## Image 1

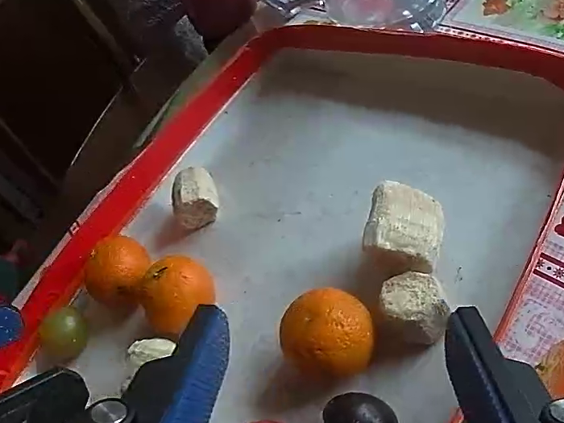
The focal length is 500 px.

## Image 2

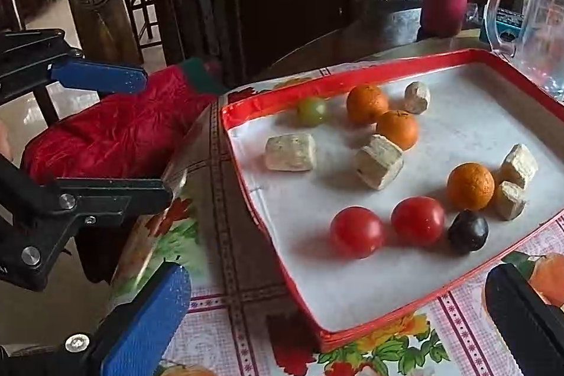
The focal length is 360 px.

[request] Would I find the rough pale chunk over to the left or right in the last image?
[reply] right
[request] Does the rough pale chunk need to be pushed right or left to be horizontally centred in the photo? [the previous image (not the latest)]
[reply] right
